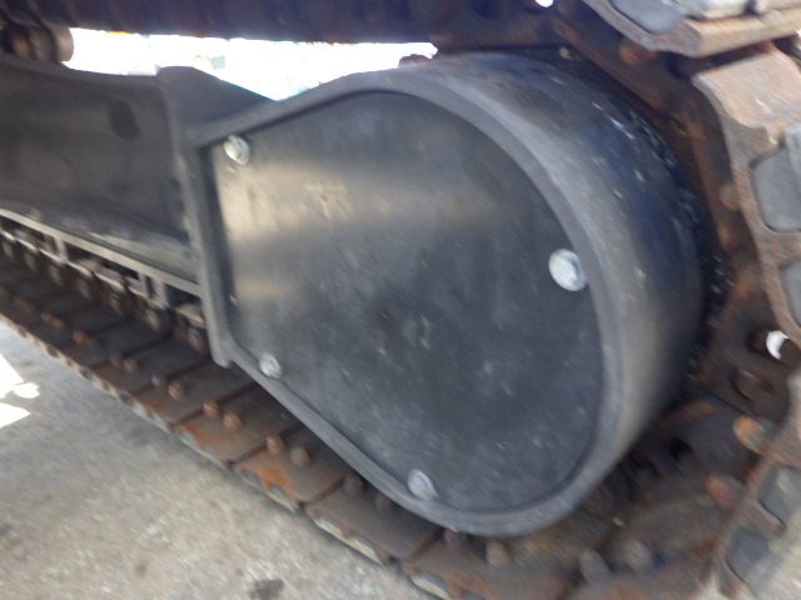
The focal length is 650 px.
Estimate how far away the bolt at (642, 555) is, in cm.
59.3
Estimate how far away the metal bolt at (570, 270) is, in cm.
47.3
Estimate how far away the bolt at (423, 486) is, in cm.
67.5
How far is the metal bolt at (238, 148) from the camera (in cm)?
68.9
